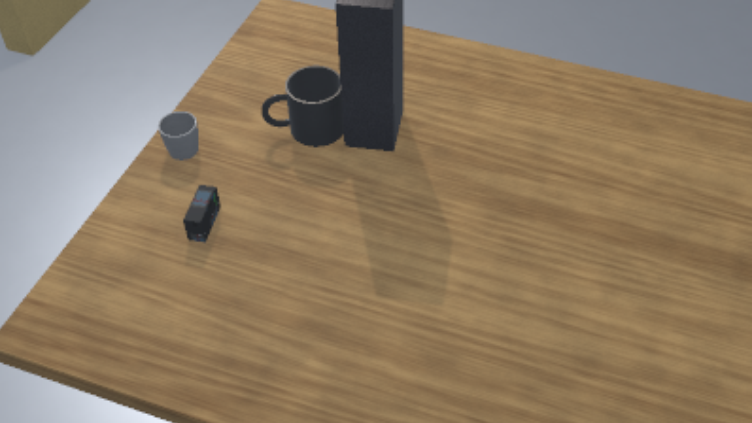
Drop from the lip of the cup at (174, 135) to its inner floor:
1.7 in
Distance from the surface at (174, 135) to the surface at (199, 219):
7.5 in
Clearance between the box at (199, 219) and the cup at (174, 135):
3.3 in
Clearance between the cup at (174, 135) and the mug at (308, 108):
3.4 in
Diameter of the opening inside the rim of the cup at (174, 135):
1.8 in
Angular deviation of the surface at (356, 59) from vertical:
0 degrees
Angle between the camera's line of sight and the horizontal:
49 degrees
